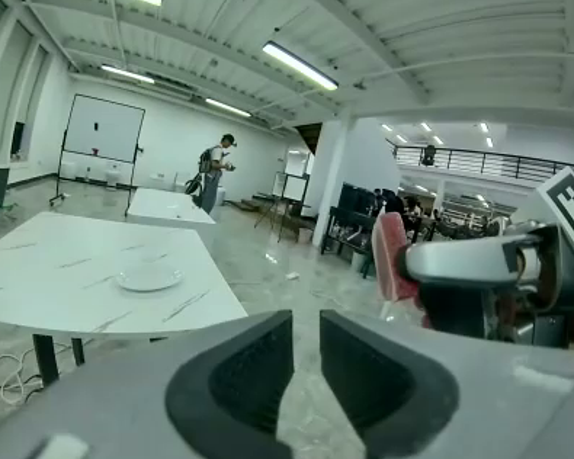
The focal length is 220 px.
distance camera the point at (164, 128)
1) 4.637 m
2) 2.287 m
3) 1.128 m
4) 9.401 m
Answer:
1
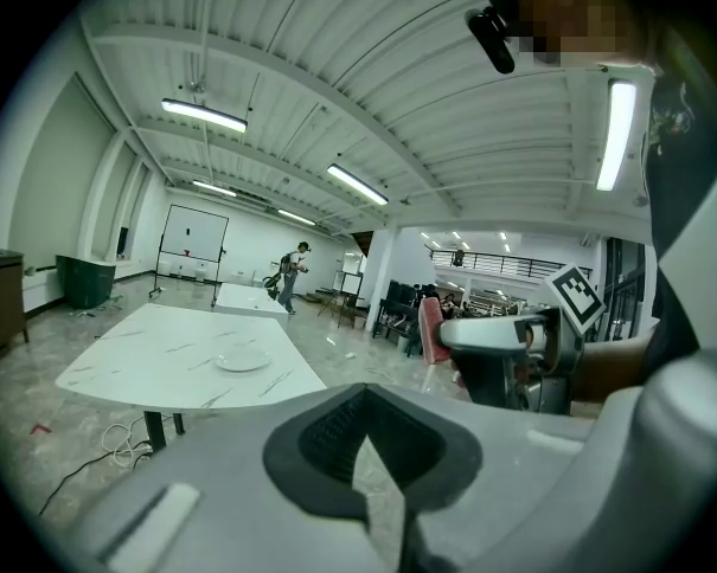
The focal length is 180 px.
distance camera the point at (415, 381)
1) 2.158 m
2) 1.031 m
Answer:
1
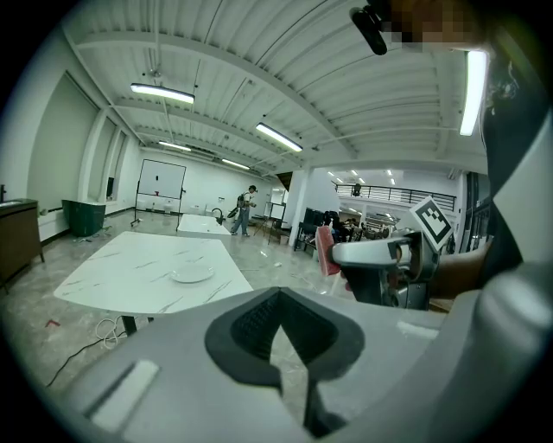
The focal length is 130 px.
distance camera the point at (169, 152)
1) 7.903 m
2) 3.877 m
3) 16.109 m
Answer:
2
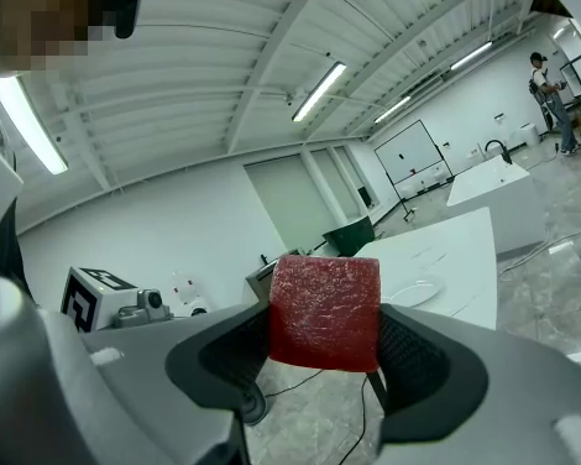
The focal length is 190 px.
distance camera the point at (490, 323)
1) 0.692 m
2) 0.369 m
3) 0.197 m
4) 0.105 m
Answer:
3
